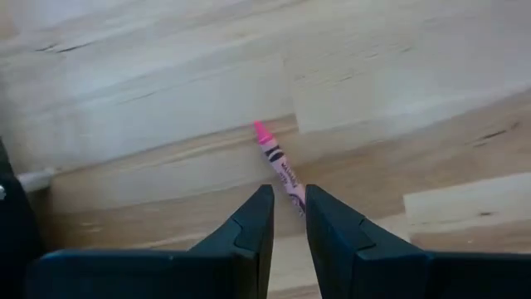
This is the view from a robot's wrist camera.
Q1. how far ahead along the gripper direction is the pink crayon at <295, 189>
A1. Around 3.4 cm to go.

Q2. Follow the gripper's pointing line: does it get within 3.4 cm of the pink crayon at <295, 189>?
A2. Yes

